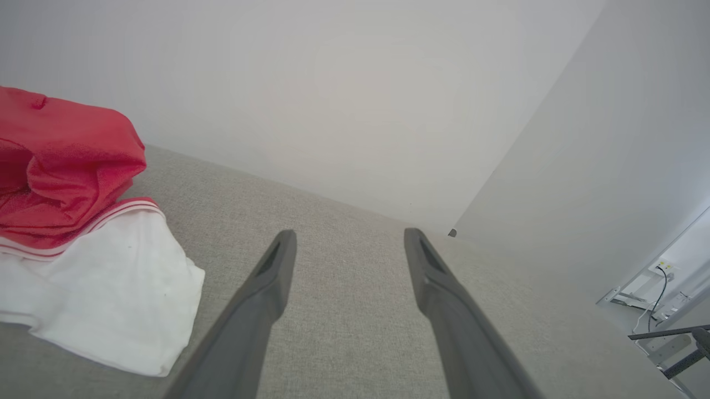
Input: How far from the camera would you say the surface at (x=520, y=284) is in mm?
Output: Approx. 397 mm
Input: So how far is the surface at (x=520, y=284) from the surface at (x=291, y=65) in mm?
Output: Approx. 544 mm
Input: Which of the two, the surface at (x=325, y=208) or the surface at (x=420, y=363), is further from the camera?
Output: The surface at (x=325, y=208)
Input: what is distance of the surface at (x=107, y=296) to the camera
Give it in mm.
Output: Approx. 170 mm
